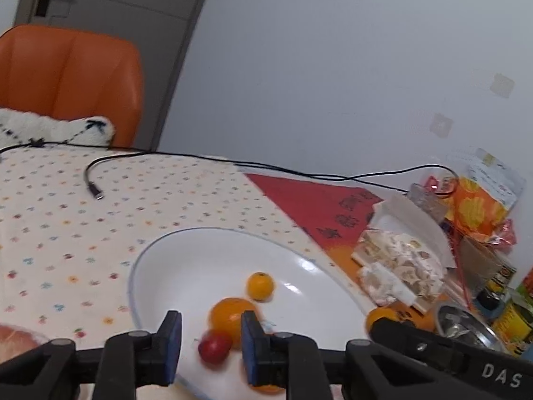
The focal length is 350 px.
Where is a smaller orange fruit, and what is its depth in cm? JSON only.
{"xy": [261, 287], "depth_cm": 30.4}
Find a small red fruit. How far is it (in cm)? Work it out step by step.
Location: (215, 348)
Endpoints: (205, 367), (222, 331)
Size in the image = sqrt((222 - 205)^2 + (367 - 331)^2) = 40 px
Real size: about 2.7 cm
Depth = focal length * real size / size in the image = 350 * 2.7 / 40 = 23.6 cm
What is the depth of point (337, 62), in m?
0.94
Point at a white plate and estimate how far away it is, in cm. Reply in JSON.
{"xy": [170, 261], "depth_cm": 28.4}
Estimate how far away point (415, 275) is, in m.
0.40
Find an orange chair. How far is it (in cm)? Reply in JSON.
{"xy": [61, 85], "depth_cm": 76.0}
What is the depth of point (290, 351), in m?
0.10
